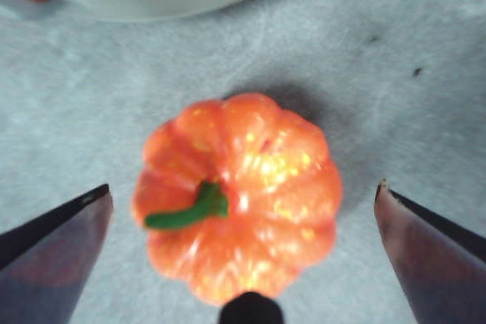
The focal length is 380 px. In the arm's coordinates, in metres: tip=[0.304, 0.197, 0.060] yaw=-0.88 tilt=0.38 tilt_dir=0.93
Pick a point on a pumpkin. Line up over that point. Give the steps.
Pumpkin: pixel (238, 194)
Going straight down, the gripper lands at: (245, 193)
Offset right in the image ≈ -0.002 m
Offset up in the image ≈ -0.001 m
Image right, in the arm's axes = (cos(yaw), sin(yaw)) = (cos(-0.88), sin(-0.88)) = (0.637, -0.771)
Image up, in the arm's axes = (-sin(yaw), cos(yaw)) = (0.771, 0.637)
Move = offset right × image right + offset up × image up = -0.002 × (0.637, -0.771) + (-0.001) × (0.771, 0.637) = (-0.002, 0.001) m
Goal = tip + move = (0.304, 0.197) + (-0.002, 0.001) = (0.302, 0.198) m
Length of the move = √((-0.002)² + 0.001²) = 0.002 m
Lined up to begin with (within 0.02 m)? 0.002 < 0.02, so yes
